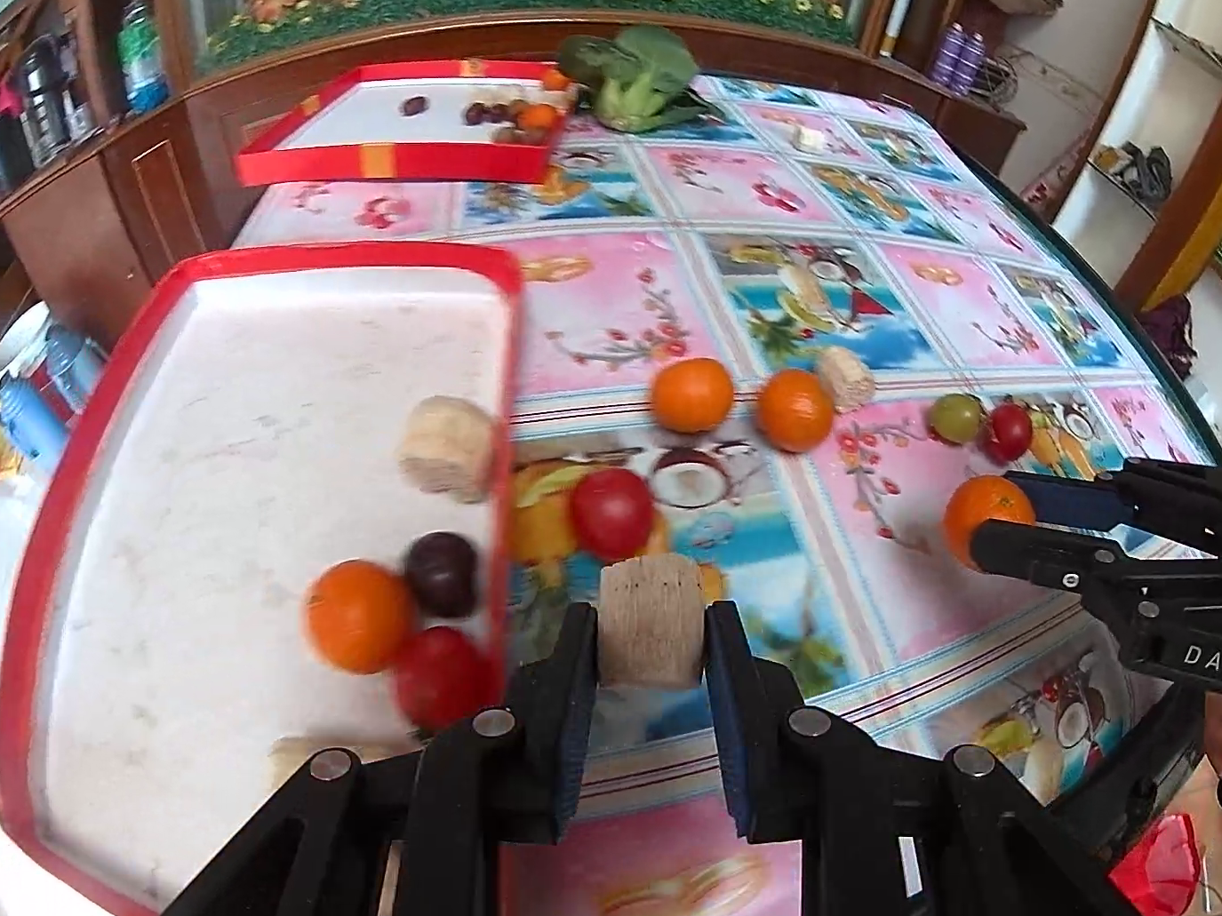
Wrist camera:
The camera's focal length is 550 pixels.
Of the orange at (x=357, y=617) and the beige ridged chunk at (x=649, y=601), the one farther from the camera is the orange.
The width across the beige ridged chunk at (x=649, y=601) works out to 0.8 inches.
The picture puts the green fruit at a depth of 9.5 inches.
